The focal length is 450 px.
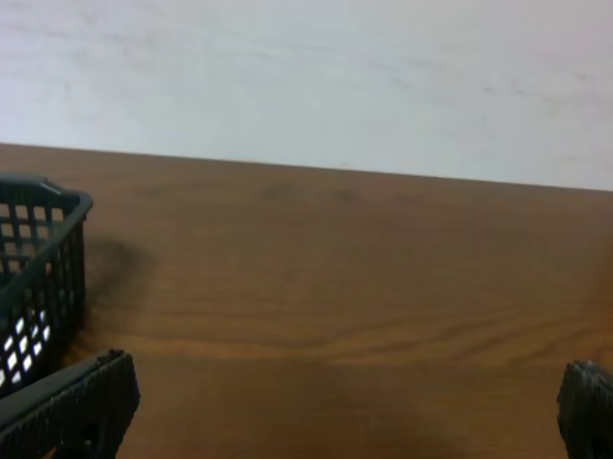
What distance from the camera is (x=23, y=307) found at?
0.256 metres

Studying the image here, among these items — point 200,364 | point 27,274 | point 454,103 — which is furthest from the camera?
point 454,103

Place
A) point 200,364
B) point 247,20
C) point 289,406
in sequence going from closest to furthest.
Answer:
point 289,406 < point 200,364 < point 247,20

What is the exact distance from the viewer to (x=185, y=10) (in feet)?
1.701

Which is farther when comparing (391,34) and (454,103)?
(454,103)

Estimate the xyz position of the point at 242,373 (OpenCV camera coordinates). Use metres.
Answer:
(-0.042, 0.097, 0.310)

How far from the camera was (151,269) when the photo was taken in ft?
1.319

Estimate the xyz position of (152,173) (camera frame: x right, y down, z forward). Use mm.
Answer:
(-185, -68, 567)

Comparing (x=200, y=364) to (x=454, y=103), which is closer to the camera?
(x=200, y=364)

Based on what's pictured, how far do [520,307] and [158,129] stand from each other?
47.3cm

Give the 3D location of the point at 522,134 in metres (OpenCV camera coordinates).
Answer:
(0.294, -0.129, 0.591)

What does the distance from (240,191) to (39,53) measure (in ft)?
0.924

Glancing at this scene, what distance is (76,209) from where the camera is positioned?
0.316m

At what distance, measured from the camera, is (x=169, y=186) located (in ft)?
1.774

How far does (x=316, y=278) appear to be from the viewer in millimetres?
408

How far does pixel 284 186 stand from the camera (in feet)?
1.856

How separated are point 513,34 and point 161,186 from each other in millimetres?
458

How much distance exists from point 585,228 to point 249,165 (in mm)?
437

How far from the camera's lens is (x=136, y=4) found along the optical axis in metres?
0.516

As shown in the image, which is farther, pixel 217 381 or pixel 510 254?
pixel 510 254

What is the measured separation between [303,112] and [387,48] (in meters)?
0.129

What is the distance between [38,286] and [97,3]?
38.2cm

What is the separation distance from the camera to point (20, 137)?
1.973 ft
